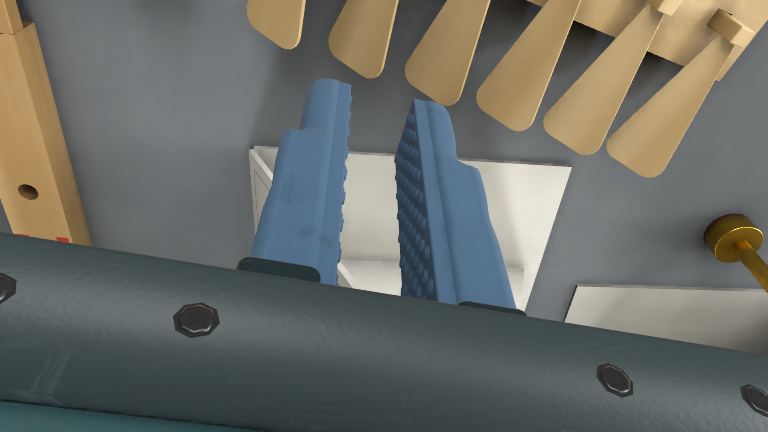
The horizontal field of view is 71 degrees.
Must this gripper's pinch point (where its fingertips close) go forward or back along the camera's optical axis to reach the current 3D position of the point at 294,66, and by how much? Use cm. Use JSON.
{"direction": "forward", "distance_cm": 13.9}

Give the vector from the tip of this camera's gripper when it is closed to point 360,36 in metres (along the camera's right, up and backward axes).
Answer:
(-0.008, 0.057, -0.101)

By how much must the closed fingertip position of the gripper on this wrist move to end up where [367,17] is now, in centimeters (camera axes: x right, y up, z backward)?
(-0.5, 6.4, -9.5)

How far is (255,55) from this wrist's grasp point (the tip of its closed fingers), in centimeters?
16.1

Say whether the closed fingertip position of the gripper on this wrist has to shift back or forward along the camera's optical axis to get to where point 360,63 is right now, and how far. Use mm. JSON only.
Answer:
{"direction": "forward", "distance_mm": 106}

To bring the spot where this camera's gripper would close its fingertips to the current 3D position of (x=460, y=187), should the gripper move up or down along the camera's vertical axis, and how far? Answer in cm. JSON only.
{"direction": "down", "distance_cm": 2.0}

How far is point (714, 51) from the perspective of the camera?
25.6cm

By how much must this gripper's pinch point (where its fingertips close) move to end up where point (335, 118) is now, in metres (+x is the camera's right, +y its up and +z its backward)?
(-0.009, -0.003, 0.024)

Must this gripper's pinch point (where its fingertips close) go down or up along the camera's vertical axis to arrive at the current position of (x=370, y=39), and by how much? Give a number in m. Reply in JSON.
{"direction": "up", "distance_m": 0.055}

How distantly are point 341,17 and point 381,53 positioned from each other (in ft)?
0.087

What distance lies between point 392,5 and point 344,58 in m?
0.037

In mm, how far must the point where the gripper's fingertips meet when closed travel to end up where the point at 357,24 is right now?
118

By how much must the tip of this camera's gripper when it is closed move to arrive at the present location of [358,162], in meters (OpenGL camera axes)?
(-0.012, 0.006, -0.172)

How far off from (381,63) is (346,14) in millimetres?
28

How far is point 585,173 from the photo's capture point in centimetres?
33.3

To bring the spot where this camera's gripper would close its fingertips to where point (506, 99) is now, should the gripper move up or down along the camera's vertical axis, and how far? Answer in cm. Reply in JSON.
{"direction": "up", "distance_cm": 3.2}

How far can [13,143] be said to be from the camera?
0.958ft

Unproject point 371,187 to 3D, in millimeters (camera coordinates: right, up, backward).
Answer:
(-8, 18, -333)

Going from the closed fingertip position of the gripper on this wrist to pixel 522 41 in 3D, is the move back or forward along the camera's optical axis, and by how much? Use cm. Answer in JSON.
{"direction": "forward", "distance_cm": 10.7}

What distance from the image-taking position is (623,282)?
389mm
